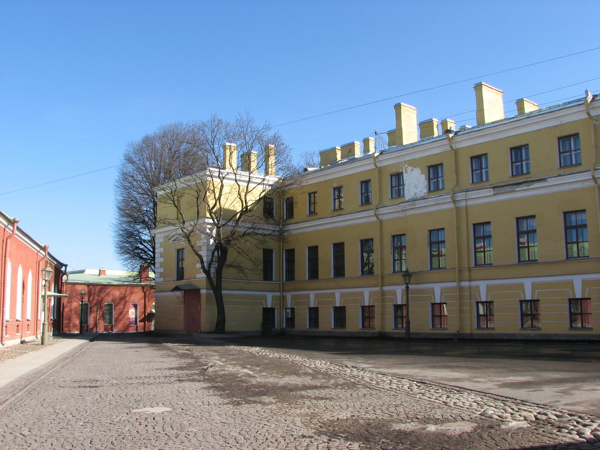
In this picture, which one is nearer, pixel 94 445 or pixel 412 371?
pixel 94 445

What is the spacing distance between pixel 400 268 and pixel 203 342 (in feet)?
34.5

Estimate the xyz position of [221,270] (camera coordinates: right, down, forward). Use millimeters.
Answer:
(-4281, 2511, 32094)

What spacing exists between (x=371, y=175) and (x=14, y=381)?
2185cm

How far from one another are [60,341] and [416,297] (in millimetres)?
17846

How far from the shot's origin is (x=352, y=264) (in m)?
32.2

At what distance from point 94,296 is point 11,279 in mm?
24076

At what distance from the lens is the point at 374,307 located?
102 feet

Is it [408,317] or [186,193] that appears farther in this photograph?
[186,193]

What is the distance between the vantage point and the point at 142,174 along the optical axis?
41844mm

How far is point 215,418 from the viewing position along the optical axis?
825 centimetres

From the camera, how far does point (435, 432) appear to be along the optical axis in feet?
23.5

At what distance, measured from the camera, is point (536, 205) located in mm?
24750

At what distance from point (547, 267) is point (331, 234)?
496 inches

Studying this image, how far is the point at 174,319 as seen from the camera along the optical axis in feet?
116

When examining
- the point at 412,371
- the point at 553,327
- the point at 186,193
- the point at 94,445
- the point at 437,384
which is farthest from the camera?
the point at 186,193

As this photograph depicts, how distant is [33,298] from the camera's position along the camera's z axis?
31562 mm

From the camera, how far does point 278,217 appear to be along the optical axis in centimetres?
3678

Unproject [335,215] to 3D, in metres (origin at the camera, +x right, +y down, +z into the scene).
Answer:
(1.98, -0.51, 32.97)

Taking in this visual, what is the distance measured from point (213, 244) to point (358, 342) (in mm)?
11054

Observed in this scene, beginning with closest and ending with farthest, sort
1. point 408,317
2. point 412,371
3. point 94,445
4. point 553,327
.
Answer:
point 94,445 < point 412,371 < point 553,327 < point 408,317

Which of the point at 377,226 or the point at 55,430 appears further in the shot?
the point at 377,226

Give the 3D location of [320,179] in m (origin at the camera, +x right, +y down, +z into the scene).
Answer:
(1.20, -2.66, 34.19)
